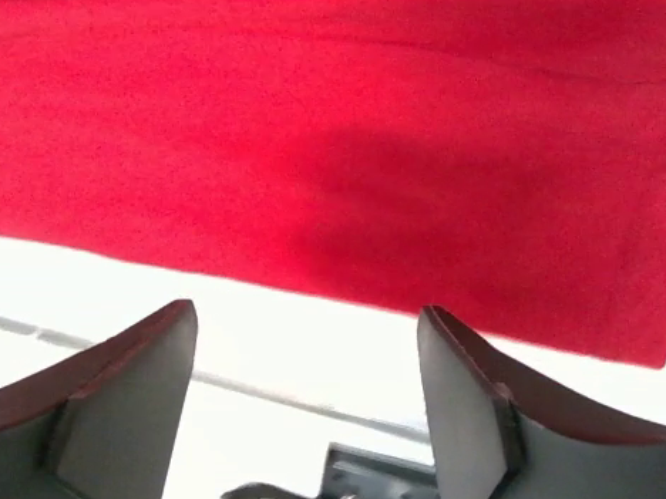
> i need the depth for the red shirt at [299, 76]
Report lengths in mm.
190
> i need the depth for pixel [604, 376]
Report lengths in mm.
233
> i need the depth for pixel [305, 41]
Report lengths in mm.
183
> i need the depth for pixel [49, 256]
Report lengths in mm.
289
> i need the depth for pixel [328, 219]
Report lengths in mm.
213
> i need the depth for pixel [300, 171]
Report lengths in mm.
209
